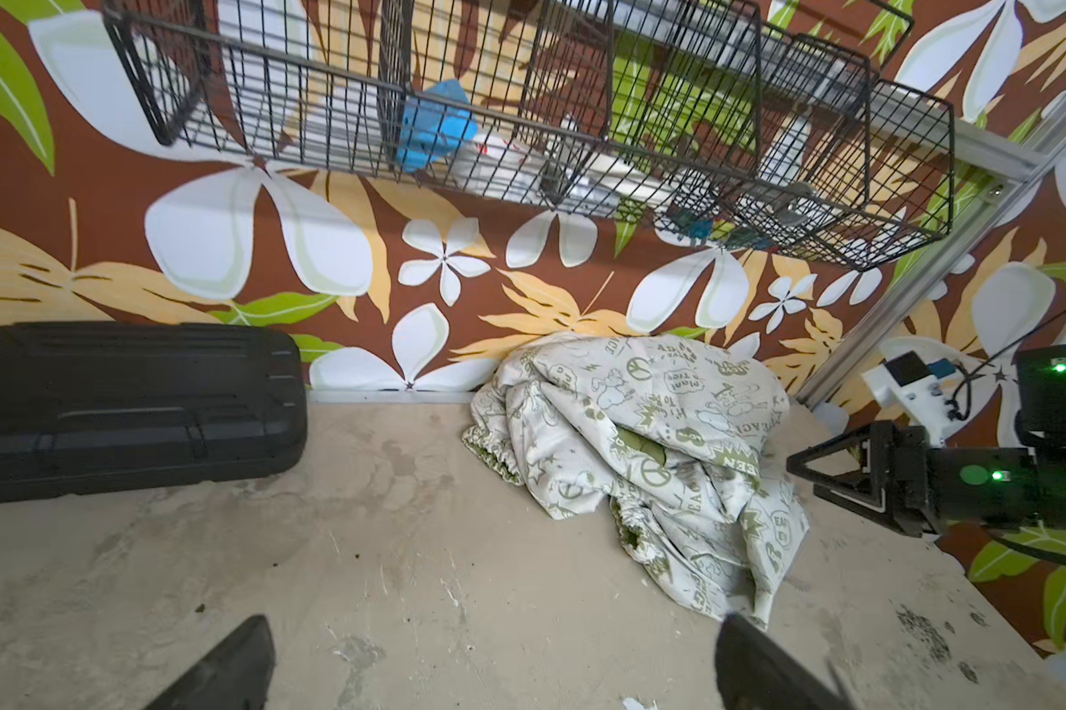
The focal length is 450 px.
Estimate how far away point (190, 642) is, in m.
0.31
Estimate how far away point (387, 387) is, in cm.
55.8
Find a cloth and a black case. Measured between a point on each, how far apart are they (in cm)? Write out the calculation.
Cloth: at (640, 420), depth ~ 46.8 cm
Black case: at (56, 409), depth ~ 32.7 cm
Difference across the image ~ 47.5 cm
Depth difference = 46.8 - 32.7 = 14.1 cm
Straight-line distance = sqrt(difference across the image**2 + depth difference**2) = sqrt(47.5**2 + 14.1**2) = 49.5 cm
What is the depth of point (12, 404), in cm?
32.0
